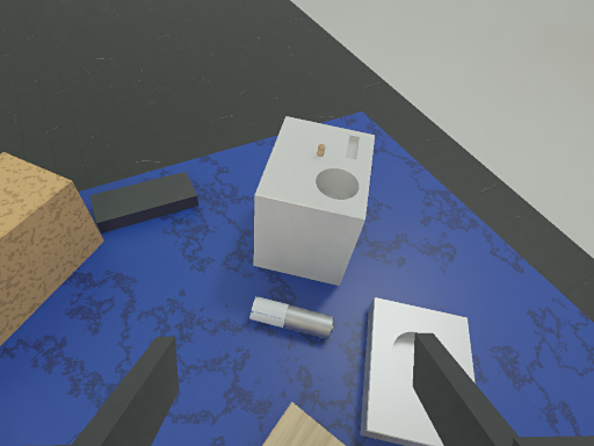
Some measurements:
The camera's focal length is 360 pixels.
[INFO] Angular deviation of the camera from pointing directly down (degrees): 39
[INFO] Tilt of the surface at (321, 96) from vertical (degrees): 90
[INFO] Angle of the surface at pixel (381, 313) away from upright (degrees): 90
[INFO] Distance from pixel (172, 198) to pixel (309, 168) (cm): 11.6
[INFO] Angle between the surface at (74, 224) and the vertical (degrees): 0
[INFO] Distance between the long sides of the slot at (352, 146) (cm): 0.7
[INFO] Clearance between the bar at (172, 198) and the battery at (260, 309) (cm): 9.5
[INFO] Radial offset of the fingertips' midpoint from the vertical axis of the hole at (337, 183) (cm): 11.6
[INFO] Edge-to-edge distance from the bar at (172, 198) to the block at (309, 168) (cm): 5.6
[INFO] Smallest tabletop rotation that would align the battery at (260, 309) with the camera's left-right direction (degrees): 13
